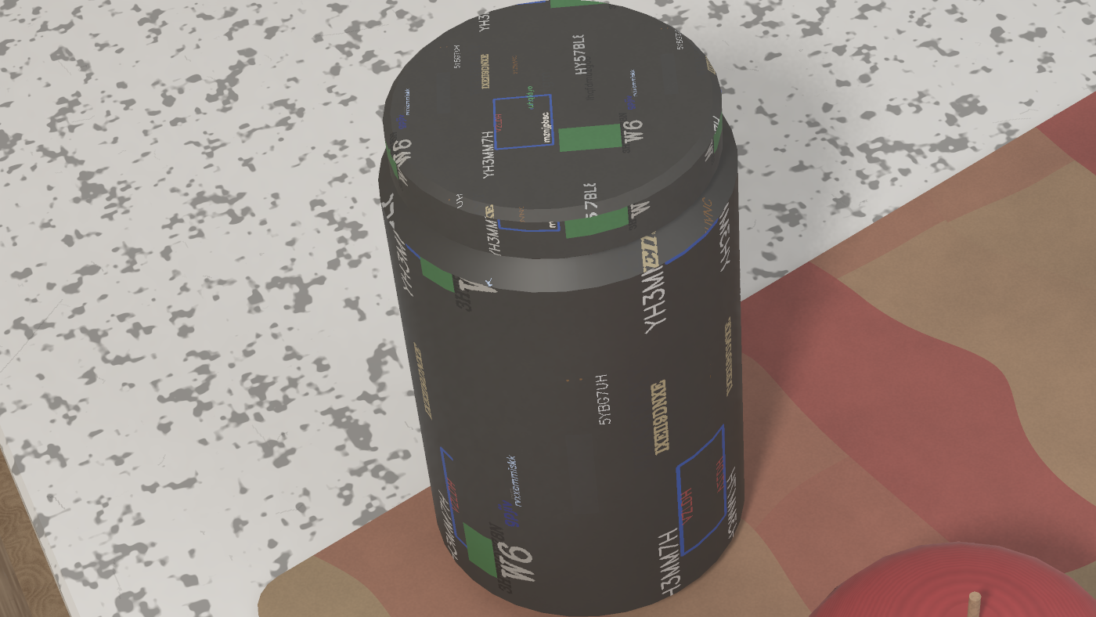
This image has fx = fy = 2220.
What is the distance between the camera and pixel (x=692, y=539)?
A: 11.9 cm
B: 123.9 cm
C: 26.0 cm
D: 56.7 cm
-> D
What is the distance between the camera and the jar near (x=571, y=301)?
A: 49.2 cm
B: 33.0 cm
C: 73.3 cm
-> A
What is the distance between the camera and pixel (x=706, y=15)?
A: 47.6 cm
B: 18.8 cm
C: 75.7 cm
D: 29.9 cm
-> C
What is the distance between the camera and pixel (x=416, y=437)?
A: 32.4 cm
B: 63.2 cm
-> B
What is the distance between the camera and pixel (x=560, y=17)?
A: 25.2 cm
B: 52.6 cm
-> B
What is the distance between the camera and pixel (x=636, y=483)?
A: 76.4 cm
B: 54.0 cm
C: 152.6 cm
D: 107.9 cm
-> B
